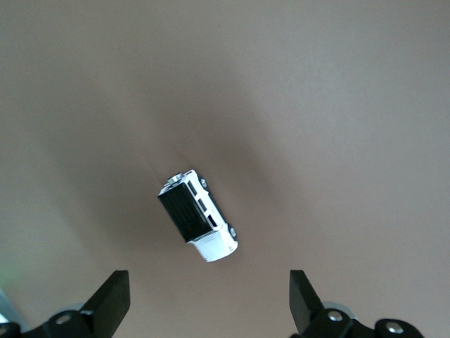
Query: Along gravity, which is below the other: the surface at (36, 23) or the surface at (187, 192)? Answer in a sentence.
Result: The surface at (36, 23) is lower.
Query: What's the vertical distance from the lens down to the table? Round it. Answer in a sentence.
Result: It's 14in up.
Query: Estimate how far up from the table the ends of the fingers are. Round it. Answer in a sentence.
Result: I'd estimate 8in.
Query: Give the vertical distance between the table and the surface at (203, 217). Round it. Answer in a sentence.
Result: Its height is 2in.
